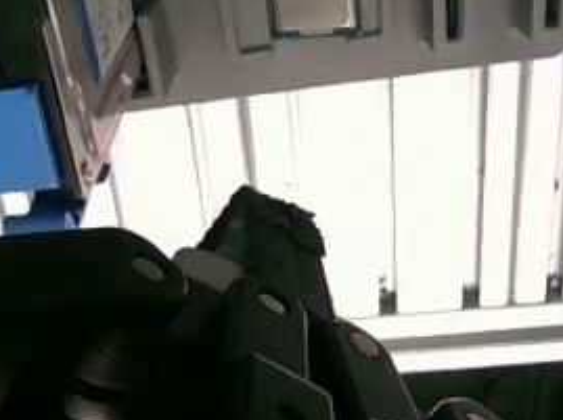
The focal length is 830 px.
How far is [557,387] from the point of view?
146.0 centimetres

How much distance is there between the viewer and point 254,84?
35.1 cm

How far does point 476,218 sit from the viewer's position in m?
0.393

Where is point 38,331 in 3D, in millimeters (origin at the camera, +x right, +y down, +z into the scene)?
(-29, 15, 97)

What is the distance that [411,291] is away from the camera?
1.342ft

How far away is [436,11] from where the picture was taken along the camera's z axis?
1.044ft

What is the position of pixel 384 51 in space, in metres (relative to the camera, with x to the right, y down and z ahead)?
(0.041, -0.063, 0.346)

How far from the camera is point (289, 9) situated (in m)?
0.332

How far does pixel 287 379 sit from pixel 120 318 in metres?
0.023

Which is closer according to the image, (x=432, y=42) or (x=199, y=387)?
(x=199, y=387)

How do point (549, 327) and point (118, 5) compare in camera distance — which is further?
point (549, 327)

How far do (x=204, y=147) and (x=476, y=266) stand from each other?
0.468 ft

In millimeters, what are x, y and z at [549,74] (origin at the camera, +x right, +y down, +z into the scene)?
(111, -56, 363)

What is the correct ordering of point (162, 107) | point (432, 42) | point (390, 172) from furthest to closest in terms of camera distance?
1. point (390, 172)
2. point (162, 107)
3. point (432, 42)

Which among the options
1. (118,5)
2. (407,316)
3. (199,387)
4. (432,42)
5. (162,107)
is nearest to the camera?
(199,387)

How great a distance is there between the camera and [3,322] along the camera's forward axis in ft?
0.300

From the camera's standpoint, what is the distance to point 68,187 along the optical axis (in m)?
0.208

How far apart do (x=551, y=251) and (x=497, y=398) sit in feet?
3.705

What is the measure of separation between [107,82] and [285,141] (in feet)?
0.445

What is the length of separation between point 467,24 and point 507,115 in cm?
4.9

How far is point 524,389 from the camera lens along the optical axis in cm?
145.4

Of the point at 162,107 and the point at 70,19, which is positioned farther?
the point at 162,107
